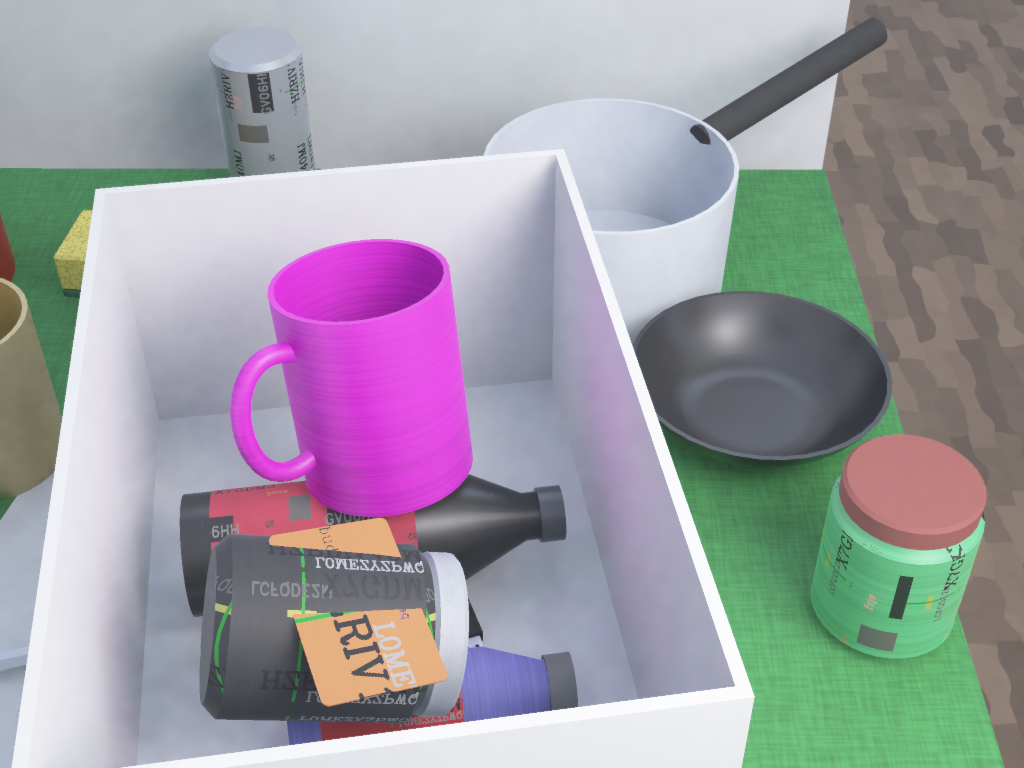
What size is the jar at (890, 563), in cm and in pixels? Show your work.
True size ≈ 11.5 cm
Edges: (863, 651), (930, 439)
Size in pixels = √((930 − 863)² + (651 − 439)²) = 222 px
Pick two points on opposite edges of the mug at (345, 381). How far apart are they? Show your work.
True size ≈ 11.4 cm
Edges: (231, 395), (461, 367)
Size in pixels = √((461 − 231)² + (395 − 367)²) = 232 px
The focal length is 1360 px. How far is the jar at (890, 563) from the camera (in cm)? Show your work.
Depth = focal length × true size ÷ size in pixels = 1360 × 11.5 ÷ 222 = 70.5 cm
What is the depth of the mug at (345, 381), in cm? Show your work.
Depth = focal length × true size ÷ size in pixels = 1360 × 11.4 ÷ 232 = 66.8 cm
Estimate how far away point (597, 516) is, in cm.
75.3
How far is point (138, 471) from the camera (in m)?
0.752
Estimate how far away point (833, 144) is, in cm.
268.9
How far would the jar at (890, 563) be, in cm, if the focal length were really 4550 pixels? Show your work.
Depth = focal length × true size ÷ size in pixels = 4550 × 11.5 ÷ 222 = 235.7 cm
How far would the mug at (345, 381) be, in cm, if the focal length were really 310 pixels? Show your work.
Depth = focal length × true size ÷ size in pixels = 310 × 11.4 ÷ 232 = 15.2 cm
